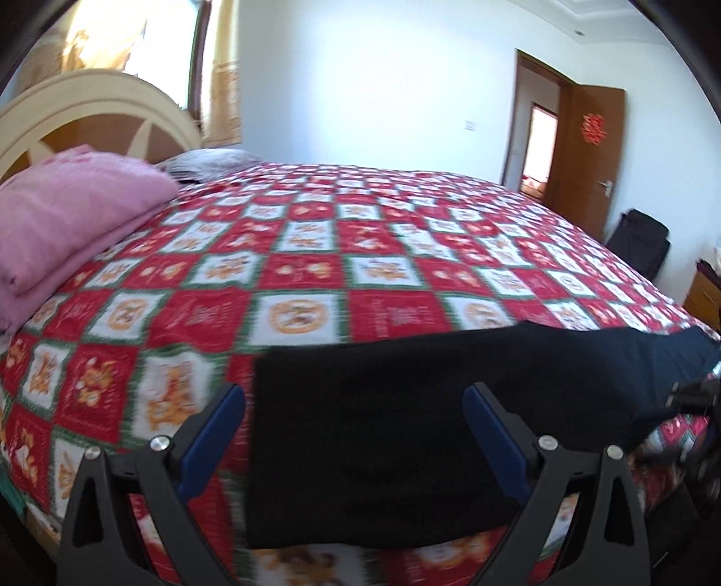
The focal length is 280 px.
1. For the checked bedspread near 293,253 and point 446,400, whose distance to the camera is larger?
The checked bedspread near 293,253.
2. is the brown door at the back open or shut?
open
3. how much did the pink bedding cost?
can't tell from a photo
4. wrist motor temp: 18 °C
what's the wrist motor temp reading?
18 °C
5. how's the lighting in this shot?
Bright daylight comes in from the window at upper left, while the black garment looks very dark.
